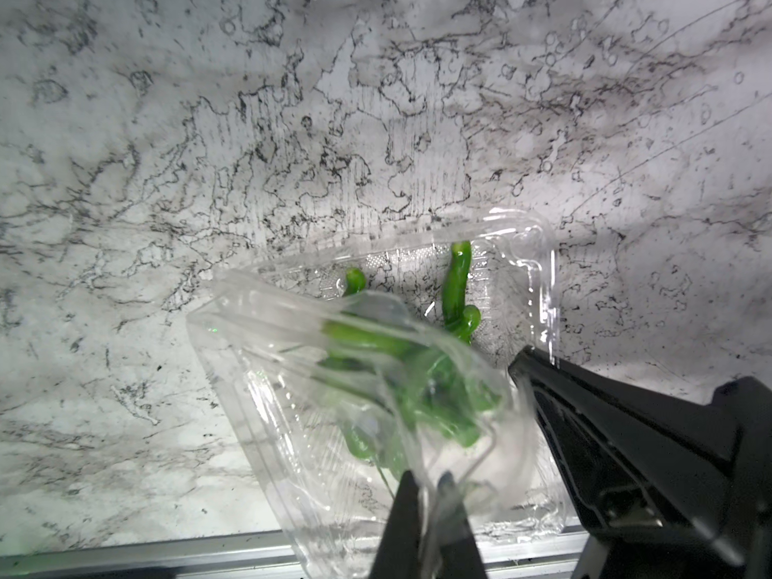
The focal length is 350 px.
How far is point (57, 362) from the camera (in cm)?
18.6
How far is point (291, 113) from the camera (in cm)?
16.3
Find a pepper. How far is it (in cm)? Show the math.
Location: (455, 285)
Edges: (449, 324), (461, 241)
Apparent size = sqrt((461 - 449)^2 + (324 - 241)^2) = 84 px
Real size: about 4.4 cm
Depth = focal length * real size / apparent size = 350 * 4.4 / 84 = 18.3 cm
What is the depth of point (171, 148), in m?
0.162
